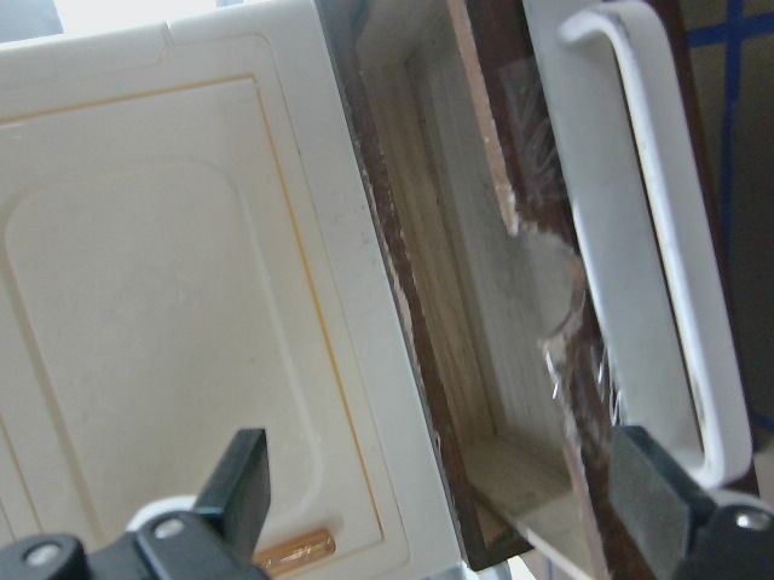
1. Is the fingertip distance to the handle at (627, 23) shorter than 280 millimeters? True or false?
True.
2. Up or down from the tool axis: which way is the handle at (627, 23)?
Up.
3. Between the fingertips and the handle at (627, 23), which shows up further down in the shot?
The fingertips.
